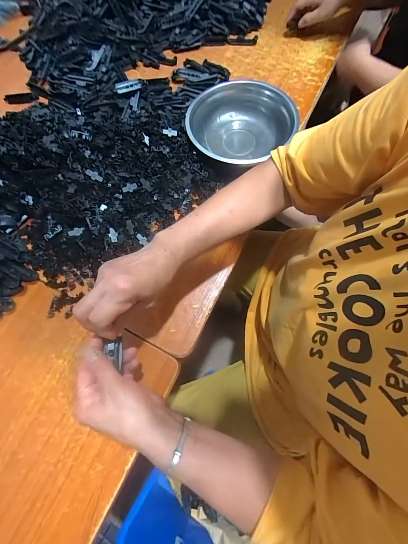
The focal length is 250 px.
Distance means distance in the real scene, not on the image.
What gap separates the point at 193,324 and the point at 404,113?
34.4cm

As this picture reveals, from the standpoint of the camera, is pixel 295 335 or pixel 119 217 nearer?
pixel 295 335

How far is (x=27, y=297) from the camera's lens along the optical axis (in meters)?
0.428

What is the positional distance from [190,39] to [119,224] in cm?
53.1

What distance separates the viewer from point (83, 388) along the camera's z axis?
29.3 centimetres

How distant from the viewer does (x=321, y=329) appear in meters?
0.296

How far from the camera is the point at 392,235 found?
0.708ft

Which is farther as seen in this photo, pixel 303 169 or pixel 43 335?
pixel 43 335

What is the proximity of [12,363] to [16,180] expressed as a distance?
0.963 feet

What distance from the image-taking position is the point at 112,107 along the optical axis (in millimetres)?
517

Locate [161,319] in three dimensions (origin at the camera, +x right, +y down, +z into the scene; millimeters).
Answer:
(-69, 73, 407)

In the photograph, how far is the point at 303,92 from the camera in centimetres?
54.3

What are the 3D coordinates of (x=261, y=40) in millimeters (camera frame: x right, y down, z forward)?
(145, -591, 600)

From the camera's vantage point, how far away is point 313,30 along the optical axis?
590 millimetres

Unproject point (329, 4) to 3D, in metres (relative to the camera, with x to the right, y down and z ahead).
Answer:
(0.294, -0.630, 0.548)

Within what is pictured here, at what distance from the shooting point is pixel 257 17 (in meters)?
0.609

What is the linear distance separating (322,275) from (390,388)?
0.438ft

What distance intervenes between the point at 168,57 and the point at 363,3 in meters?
0.502

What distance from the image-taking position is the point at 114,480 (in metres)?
0.353

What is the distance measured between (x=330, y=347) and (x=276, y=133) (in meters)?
0.415

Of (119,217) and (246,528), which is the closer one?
(246,528)

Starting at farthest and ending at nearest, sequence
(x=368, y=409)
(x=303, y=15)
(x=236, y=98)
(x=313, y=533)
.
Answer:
(x=303, y=15), (x=236, y=98), (x=313, y=533), (x=368, y=409)

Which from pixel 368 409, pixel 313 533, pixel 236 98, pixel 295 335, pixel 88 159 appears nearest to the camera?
pixel 368 409
